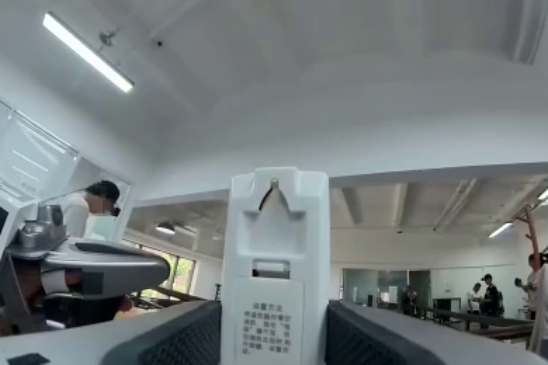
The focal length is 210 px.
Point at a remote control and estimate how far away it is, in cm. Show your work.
Pixel: (274, 299)
Endpoints: (222, 293), (328, 297)
Apparent size = √((328 − 222)² + (297 − 293)²) = 106 px
Physical size ≈ 4.9 cm
Distance = focal length × physical size ÷ apparent size = 210 × 4.9 ÷ 106 = 9.7 cm
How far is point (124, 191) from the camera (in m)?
3.002
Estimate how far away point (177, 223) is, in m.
5.991
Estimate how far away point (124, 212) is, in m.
2.920
